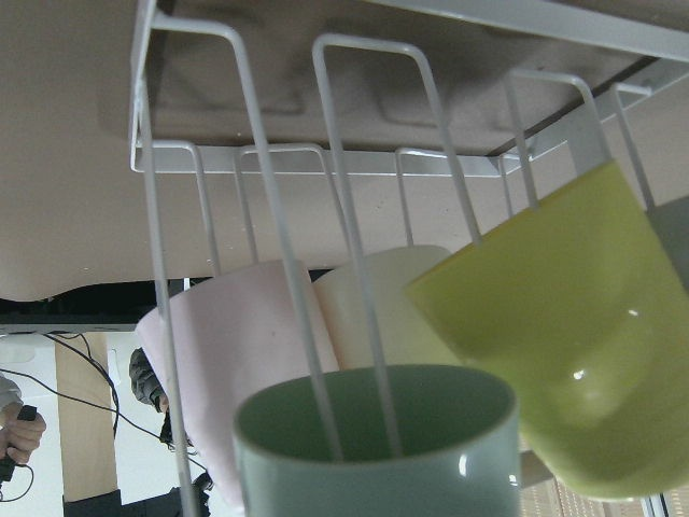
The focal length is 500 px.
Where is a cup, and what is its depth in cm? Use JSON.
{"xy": [458, 467], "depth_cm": 10.4}
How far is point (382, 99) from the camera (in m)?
0.23
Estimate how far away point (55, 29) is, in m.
0.15
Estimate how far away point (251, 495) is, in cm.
11.9
